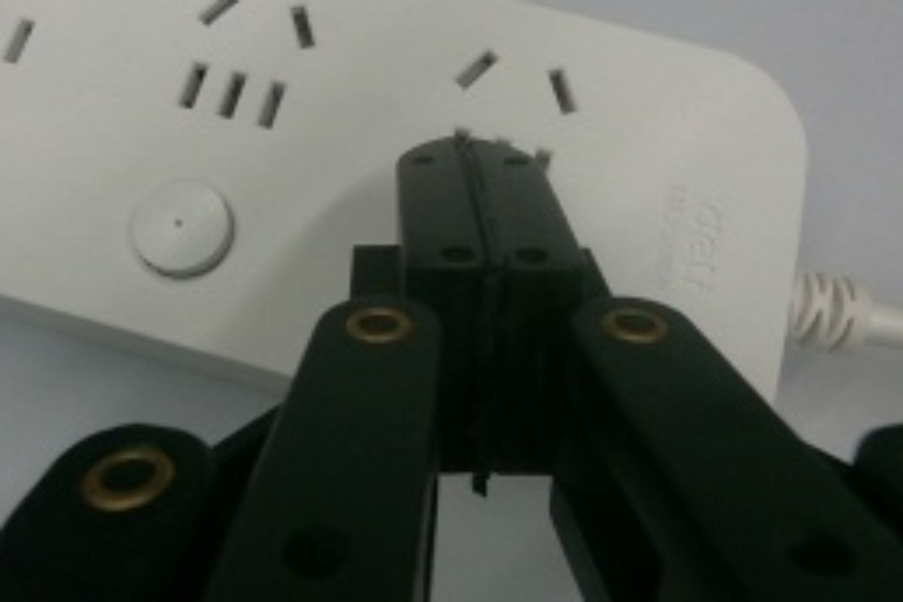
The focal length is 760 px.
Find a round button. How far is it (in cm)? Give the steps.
Position in the image: (183, 218)
Edge pixels: (149, 265), (218, 195)
Span in the image = √((218 − 149)² + (265 − 195)²) = 98 px
Real span ≈ 1.4 cm
Distance = focal length × real span / span in the image = 760 × 1.4 / 98 = 10.9 cm
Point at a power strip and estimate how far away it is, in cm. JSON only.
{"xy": [64, 99], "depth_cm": 11.7}
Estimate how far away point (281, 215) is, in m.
0.113
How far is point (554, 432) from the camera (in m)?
0.084
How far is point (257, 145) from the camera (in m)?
0.116
